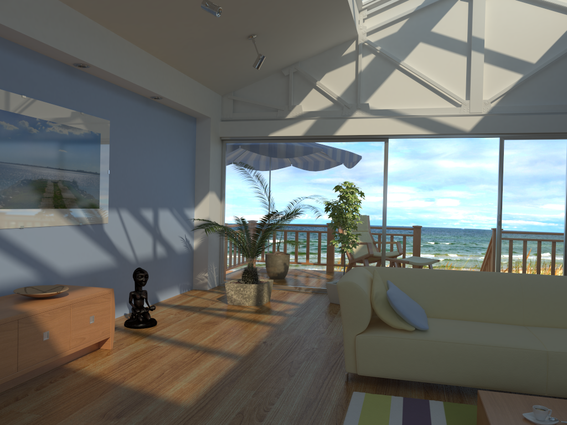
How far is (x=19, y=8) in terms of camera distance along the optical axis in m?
3.18

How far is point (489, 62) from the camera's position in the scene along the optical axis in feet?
19.0

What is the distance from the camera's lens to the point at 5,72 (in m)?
3.33

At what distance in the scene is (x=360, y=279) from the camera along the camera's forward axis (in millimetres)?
3284

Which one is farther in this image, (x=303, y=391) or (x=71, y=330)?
(x=71, y=330)

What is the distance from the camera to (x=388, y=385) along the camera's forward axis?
307cm

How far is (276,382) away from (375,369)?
0.63 metres

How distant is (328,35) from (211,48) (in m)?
1.51

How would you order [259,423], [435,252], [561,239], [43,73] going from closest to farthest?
[259,423] < [43,73] < [561,239] < [435,252]

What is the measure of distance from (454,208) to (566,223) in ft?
21.8

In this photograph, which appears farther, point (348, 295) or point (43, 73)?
point (43, 73)

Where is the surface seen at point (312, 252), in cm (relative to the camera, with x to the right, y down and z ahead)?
(38, 51, 636)

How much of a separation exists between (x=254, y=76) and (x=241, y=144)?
2.95ft

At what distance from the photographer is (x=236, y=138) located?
651cm

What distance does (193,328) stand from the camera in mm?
4364

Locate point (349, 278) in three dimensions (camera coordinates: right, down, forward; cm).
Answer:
(43, 43, 319)

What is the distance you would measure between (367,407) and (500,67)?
15.1ft

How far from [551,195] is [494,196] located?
21.4ft

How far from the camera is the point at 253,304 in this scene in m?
5.38

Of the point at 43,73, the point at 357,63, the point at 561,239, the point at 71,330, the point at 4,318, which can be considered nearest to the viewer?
the point at 4,318

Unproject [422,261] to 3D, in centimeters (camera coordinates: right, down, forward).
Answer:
(186, 66, 660)

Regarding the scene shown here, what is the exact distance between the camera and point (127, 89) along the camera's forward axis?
4.75 m
